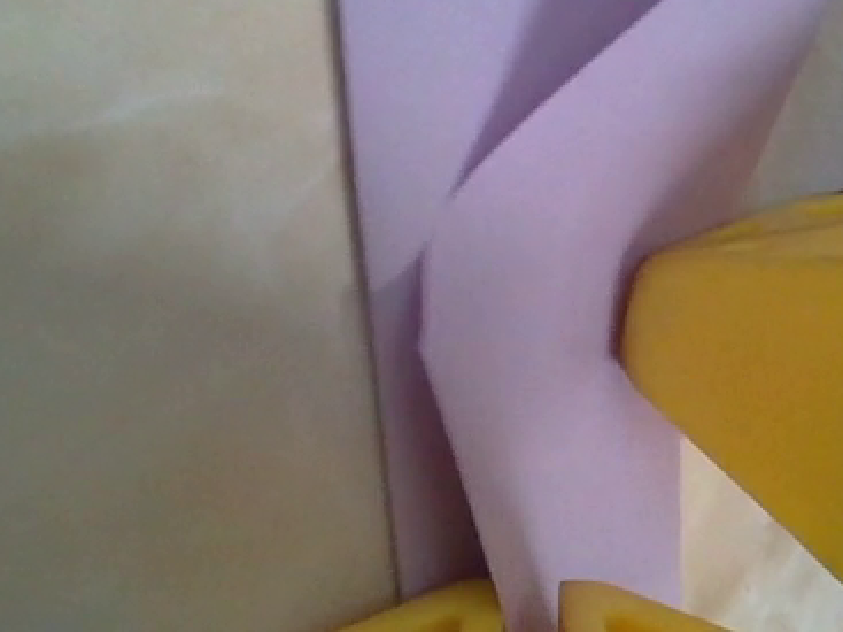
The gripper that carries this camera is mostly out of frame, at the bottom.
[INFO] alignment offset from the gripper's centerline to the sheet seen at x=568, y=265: right: 0.4 cm and up: 3.2 cm
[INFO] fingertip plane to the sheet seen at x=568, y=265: 2.0 cm
